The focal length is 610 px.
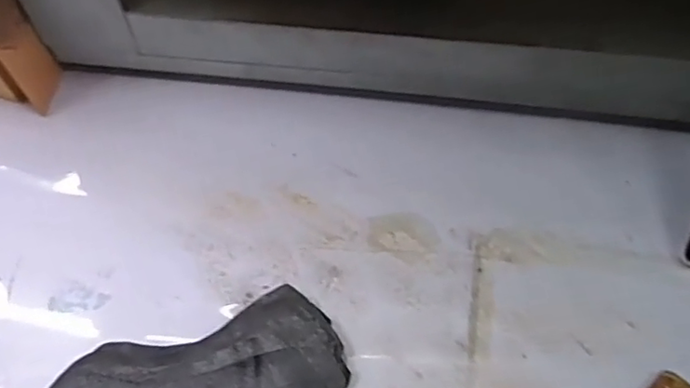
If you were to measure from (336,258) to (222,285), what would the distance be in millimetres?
100

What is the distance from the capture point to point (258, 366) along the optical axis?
0.45 meters

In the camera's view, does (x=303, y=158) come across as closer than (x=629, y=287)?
No

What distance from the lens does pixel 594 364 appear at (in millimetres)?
480

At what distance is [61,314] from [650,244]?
495 mm

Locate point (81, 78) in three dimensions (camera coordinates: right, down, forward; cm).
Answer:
(-26.8, -11.4, 61.1)

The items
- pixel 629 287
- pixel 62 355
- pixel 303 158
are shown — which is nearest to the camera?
pixel 62 355

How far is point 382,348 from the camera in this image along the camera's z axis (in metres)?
0.48

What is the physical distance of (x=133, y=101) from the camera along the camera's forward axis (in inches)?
23.63

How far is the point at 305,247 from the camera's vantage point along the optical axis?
52.3cm

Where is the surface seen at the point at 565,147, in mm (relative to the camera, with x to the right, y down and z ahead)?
(195, -37, 584)

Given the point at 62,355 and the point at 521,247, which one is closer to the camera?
the point at 62,355

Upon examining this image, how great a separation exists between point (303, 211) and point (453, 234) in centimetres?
13.1

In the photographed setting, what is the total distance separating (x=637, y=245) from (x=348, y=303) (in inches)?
9.70

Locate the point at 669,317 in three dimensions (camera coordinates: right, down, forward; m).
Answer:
(0.254, 0.101, 0.504)

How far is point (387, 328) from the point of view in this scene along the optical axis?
0.49 m

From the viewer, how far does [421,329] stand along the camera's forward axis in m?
0.49

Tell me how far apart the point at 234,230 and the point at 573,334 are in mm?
291

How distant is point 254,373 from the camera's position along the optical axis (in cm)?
44.8

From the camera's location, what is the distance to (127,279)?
50.5 centimetres

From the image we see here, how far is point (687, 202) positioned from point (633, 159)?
0.06m

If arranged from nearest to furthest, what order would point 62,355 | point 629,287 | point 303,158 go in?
point 62,355 → point 629,287 → point 303,158
